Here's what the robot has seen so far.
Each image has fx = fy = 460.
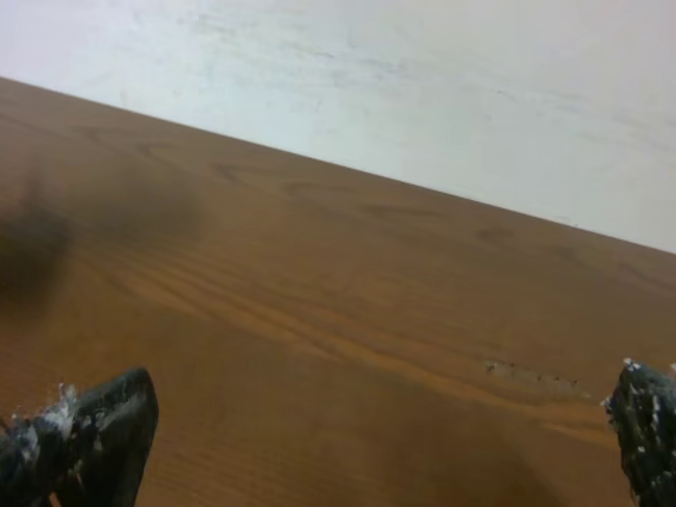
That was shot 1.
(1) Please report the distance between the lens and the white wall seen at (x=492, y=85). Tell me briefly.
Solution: I'd estimate 20.1 in.
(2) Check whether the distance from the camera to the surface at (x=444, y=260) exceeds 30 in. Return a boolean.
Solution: False
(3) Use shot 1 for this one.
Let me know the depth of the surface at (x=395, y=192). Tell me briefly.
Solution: About 22.9 in from the camera.
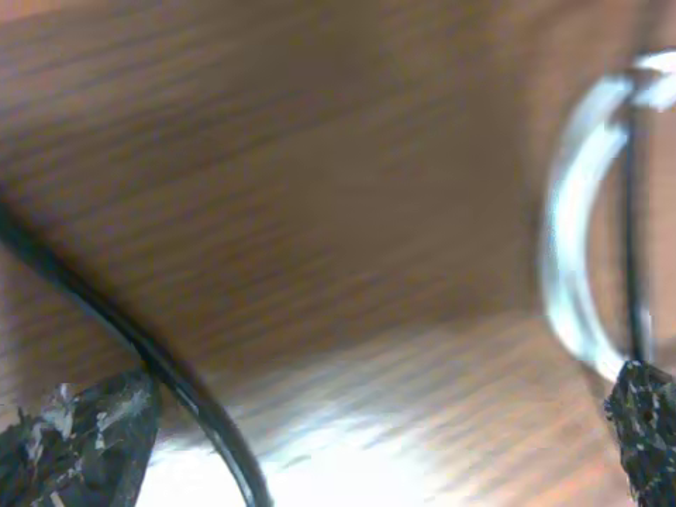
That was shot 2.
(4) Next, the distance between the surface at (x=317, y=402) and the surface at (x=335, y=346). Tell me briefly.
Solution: About 0.6 in apart.
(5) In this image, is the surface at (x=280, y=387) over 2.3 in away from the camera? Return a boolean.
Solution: True
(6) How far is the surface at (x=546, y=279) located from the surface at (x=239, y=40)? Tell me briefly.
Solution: It comes to 3.7 in.
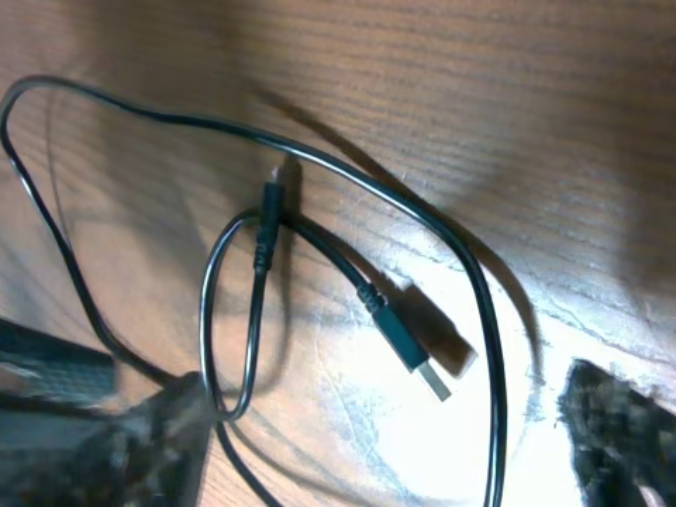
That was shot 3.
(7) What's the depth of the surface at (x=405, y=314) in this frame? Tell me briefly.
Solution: Somewhere near 5.8 in.
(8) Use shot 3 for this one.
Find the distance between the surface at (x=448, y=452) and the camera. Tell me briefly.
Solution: 5.9 in or so.
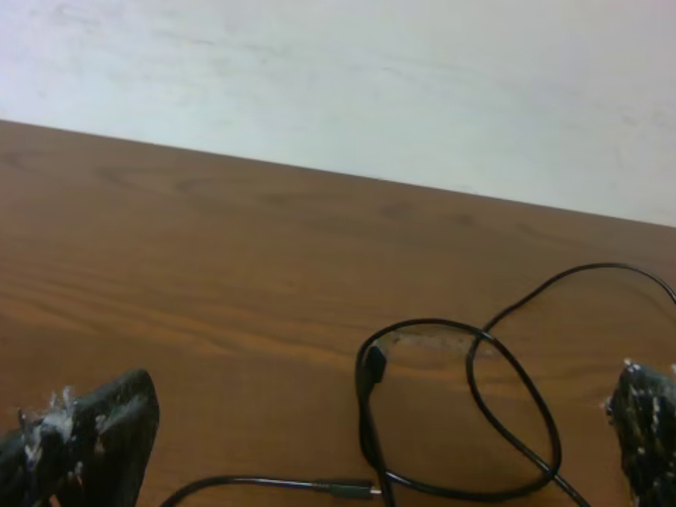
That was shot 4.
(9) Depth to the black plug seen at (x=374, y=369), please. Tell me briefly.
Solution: Approximately 12.7 in.
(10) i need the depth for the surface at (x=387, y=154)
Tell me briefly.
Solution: Depth: 22.8 in.
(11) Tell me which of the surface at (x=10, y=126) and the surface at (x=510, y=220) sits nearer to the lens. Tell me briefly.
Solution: The surface at (x=510, y=220) is closer.
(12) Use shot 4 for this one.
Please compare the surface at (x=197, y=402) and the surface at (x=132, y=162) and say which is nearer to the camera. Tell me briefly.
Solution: Looks like the surface at (x=197, y=402).
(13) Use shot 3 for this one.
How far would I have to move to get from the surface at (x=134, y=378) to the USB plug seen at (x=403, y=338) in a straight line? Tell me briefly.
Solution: Estimated: 6.8 in.
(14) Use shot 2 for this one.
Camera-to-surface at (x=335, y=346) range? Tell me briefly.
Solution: Around 4.2 in.
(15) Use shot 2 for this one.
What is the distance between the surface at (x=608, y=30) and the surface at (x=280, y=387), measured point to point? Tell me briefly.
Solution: My estimate is 4.8 in.
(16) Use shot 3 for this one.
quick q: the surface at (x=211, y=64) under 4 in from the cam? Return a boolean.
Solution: False
